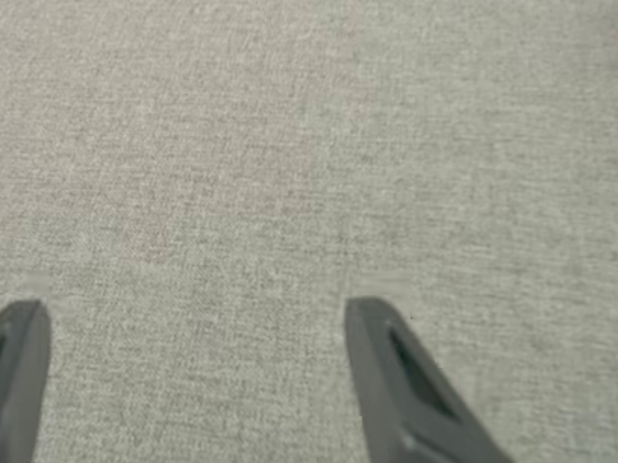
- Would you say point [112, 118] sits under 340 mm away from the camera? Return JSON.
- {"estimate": true}
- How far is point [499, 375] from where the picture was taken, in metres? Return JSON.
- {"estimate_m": 0.167}
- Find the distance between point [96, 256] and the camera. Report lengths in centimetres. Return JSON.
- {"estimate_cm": 18.8}
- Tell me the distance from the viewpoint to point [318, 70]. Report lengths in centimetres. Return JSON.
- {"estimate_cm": 24.0}
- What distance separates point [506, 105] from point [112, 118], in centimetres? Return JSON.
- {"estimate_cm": 11.7}
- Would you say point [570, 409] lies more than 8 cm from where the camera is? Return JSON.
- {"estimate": true}
